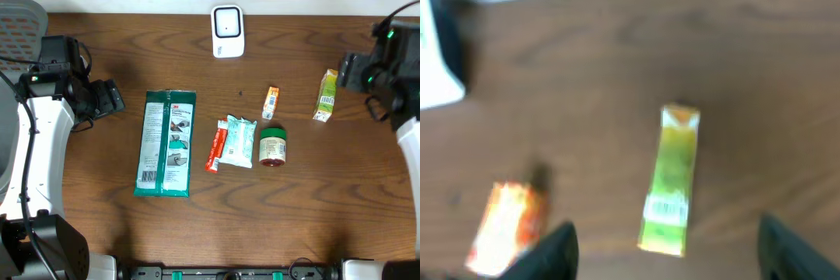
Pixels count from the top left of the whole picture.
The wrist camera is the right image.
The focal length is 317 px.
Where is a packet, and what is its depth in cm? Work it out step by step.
Pixel: (673, 179)
Opposite edges: (653, 176), (692, 182)
Span in pixels = √((692 - 653)² + (182 - 176)²) = 39 px
True span ≈ 3.6 cm
Depth = focal length × true span / span in pixels = 317 × 3.6 / 39 = 29.3 cm
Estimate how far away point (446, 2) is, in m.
0.429
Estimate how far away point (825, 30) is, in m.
0.402
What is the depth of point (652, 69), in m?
0.388
